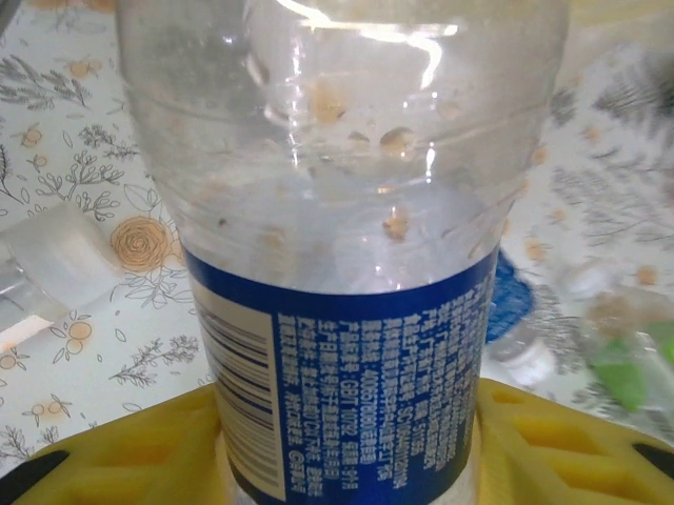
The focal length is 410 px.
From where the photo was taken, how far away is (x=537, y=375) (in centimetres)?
26.1

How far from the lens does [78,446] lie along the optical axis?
2.58 inches

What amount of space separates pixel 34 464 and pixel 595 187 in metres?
0.407

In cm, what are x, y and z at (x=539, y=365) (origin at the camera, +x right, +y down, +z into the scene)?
(12.7, 7.2, 25.9)

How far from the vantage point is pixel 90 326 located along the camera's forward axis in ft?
0.854

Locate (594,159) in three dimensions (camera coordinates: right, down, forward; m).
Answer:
(0.226, -0.084, 0.362)

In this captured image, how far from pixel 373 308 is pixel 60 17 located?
383mm

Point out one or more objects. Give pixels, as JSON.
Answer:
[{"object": "clear blue-labelled bottle", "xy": [337, 347]}]

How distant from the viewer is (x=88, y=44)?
30.6cm

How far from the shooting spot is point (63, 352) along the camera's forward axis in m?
0.254

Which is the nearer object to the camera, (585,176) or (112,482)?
(112,482)

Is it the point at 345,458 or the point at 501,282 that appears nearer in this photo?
the point at 345,458

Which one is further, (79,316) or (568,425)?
(79,316)

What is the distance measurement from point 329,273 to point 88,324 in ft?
0.880

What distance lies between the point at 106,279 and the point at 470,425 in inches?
9.61

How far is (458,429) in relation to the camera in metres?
0.068

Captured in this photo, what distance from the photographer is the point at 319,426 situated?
0.179ft

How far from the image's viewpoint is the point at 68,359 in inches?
9.99
